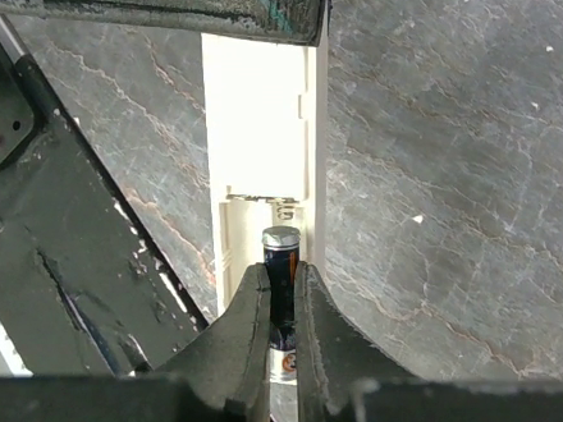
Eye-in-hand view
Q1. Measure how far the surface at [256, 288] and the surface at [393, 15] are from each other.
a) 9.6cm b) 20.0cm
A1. b) 20.0cm

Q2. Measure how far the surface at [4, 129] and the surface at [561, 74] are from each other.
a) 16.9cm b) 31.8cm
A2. b) 31.8cm

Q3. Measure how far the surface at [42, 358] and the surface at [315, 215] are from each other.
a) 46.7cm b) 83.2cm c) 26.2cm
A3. c) 26.2cm

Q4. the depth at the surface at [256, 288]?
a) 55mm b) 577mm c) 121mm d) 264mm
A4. c) 121mm

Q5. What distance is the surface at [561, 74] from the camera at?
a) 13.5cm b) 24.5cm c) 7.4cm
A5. b) 24.5cm

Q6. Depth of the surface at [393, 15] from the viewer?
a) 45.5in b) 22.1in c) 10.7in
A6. c) 10.7in

